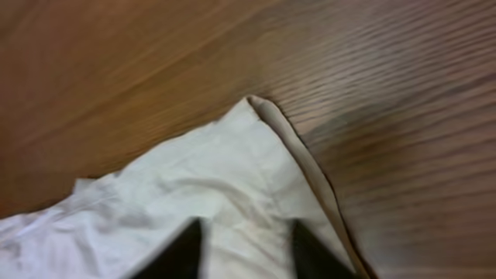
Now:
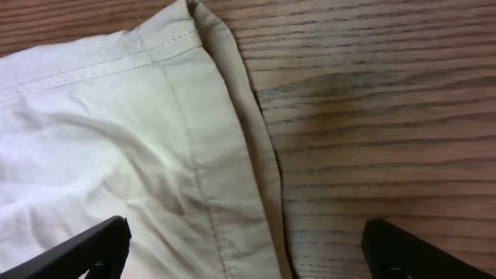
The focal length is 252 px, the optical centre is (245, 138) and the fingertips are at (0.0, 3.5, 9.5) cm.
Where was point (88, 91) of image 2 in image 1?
[196, 162]
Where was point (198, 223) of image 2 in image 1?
[282, 232]
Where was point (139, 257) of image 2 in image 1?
[246, 267]
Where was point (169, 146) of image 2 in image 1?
[252, 185]
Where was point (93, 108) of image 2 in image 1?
[200, 171]
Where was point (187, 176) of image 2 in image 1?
[268, 201]
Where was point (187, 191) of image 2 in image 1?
[270, 212]
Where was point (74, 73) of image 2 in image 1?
[186, 153]
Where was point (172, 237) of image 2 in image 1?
[267, 246]
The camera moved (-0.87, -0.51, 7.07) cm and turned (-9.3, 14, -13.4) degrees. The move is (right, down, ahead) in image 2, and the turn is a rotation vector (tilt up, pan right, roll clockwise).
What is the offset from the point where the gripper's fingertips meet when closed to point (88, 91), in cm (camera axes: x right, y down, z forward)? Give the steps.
Same point in image 1: (196, 162)
Lens distortion: small
With the camera's turn undone = (196, 162) rotated by (9.3, -14, 13.4) degrees = (128, 101)
Parallax in x = 128 - 88 = 40 px
Pixels from centre = 128 - 245 = -117 px
Depth = (focal length * move right - pixels from centre * move ahead) / parallax = (252 * (-0.87) - (-117) * 7.07) / 40 = (-219.24 - (-827.19)) / 40 = 607.95 / 40 = 15.2 cm
Right of the camera = (x - centre x) * depth / focal length = (88 - 245) * 15.2 / 252 = -9.5 cm
Down from the camera = (y - centre y) * depth / focal length = (91 - 138) * 15.2 / 252 = -2.8 cm
From the fingertips = (right, down, depth) - fingertips = (-9.5, -2.8, 15.2) - (0.0, 3.5, 9.5) = (-9.5, -6.3, 5.7) cm
Between the fingers? no
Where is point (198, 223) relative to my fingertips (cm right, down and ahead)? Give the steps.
Same point in image 1: (282, 232)
Lens distortion: small
With the camera's turn undone = (282, 232) rotated by (9.3, -14, 13.4) degrees = (203, 187)
Parallax in y = 187 - 223 = -36 px
Pixels from centre = 187 - 138 = 49 px
Depth = (focal length * move down - pixels from centre * move ahead) / parallax = (252 * (-0.51) - 49 * 7.07) / (-36) = (-128.52 - 346.43) / (-36) = -474.95 / (-36) = 13.2 cm
Right of the camera = (x - centre x) * depth / focal length = (198 - 245) * 13.2 / 252 = -2.5 cm
Down from the camera = (y - centre y) * depth / focal length = (223 - 138) * 13.2 / 252 = 4.5 cm
From the fingertips = (right, down, depth) - fingertips = (-2.5, 4.5, 13.2) - (0.0, 3.5, 9.5) = (-2.5, 1.0, 3.7) cm
Between the fingers? no
